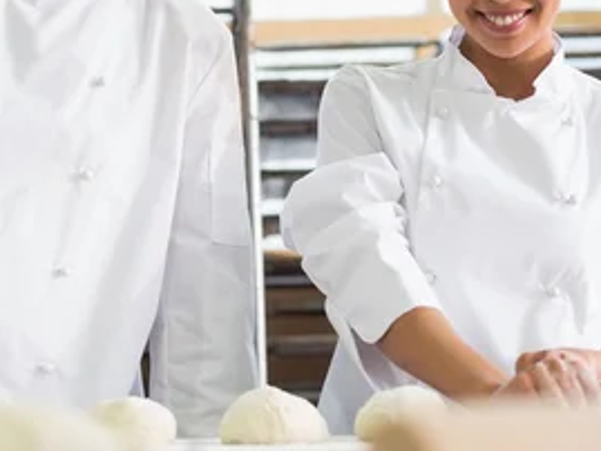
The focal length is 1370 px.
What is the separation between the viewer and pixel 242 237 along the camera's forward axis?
1.75 metres

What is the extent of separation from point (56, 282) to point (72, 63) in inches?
10.9

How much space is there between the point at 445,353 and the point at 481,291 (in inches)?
7.4

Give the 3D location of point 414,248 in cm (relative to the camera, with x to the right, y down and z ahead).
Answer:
(13, 3, 161)

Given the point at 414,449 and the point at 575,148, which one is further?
the point at 575,148

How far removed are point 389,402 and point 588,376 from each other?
0.18 m

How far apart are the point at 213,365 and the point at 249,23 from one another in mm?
1252

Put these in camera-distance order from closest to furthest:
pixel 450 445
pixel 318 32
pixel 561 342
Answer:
pixel 450 445, pixel 561 342, pixel 318 32

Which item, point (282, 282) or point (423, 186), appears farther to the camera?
point (282, 282)

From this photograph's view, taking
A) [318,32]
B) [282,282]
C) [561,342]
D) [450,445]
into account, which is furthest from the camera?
[318,32]

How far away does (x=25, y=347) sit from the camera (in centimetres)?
162

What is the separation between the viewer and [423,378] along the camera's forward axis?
56.8 inches

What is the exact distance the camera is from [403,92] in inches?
67.8

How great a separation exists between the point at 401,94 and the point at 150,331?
1.46ft

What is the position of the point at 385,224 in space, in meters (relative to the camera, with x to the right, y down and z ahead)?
(0.09, 0.00, 1.56)

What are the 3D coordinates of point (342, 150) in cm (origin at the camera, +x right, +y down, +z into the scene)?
(5, -9, 169)

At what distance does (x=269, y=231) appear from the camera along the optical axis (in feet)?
15.9

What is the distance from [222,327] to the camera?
1.73 metres

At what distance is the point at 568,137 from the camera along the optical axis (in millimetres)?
1665

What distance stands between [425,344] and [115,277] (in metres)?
0.44

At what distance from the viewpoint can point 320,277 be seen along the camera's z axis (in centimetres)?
158

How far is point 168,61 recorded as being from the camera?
1.78 metres
